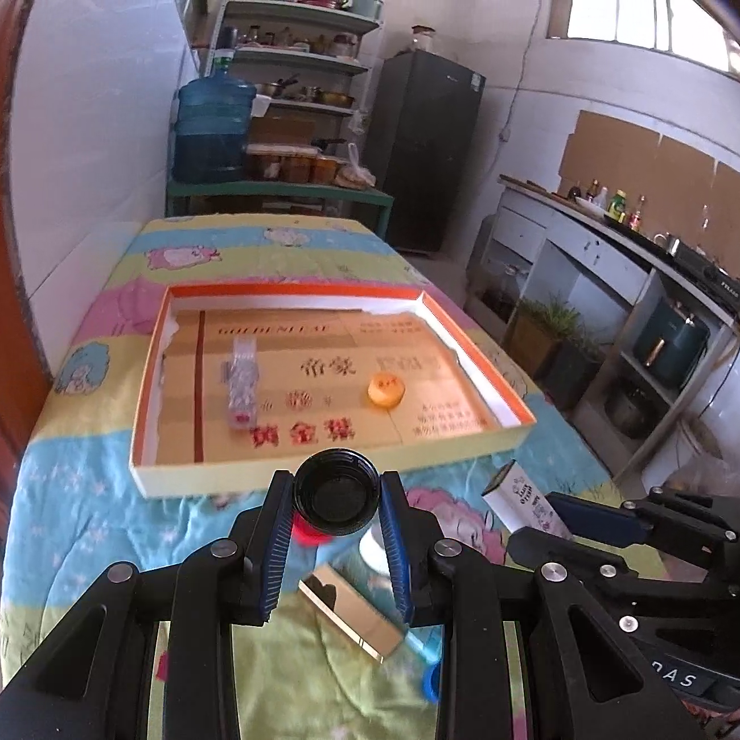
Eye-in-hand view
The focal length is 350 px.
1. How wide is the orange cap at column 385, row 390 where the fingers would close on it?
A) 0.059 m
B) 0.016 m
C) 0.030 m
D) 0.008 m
C
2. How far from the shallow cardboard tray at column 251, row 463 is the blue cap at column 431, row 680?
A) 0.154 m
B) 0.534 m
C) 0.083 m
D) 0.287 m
A
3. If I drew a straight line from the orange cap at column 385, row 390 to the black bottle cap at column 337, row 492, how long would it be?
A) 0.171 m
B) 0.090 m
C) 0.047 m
A
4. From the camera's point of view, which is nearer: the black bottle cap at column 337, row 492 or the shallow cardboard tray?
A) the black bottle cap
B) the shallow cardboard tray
A
